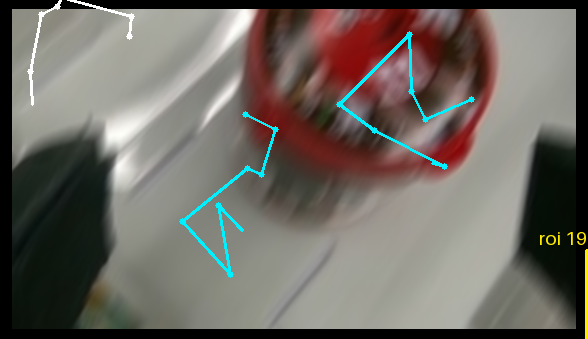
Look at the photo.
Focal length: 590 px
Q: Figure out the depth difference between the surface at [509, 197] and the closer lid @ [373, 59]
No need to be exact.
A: approx. 0.08m
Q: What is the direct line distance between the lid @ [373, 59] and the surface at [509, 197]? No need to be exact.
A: approx. 0.11m
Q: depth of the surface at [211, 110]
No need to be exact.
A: approx. 0.22m
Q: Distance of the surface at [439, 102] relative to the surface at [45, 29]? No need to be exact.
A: approx. 0.15m
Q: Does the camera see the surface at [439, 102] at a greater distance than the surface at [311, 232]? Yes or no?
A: no
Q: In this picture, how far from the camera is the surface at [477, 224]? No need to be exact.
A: approx. 0.23m
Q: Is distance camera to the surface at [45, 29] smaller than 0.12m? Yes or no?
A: no
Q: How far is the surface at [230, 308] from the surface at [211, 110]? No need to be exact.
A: approx. 0.07m
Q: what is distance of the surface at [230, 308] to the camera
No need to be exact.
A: approx. 0.21m
